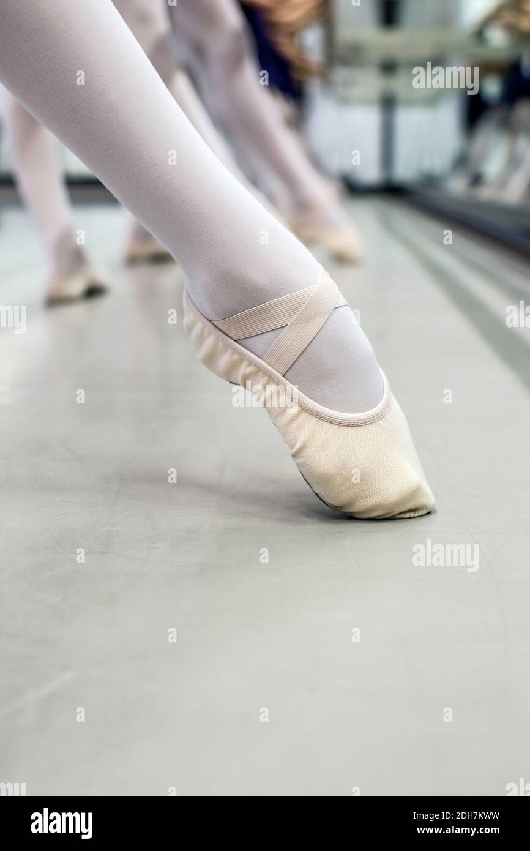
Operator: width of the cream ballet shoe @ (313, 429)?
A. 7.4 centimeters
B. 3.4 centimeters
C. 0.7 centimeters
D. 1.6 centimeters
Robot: A
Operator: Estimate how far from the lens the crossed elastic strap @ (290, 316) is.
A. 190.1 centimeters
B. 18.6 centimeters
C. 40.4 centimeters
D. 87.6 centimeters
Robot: D
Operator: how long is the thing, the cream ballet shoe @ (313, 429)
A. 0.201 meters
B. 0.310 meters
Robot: A
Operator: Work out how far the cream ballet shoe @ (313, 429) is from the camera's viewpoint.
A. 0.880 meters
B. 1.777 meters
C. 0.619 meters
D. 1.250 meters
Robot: A
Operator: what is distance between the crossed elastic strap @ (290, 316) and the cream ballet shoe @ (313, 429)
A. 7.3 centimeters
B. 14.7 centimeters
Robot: A
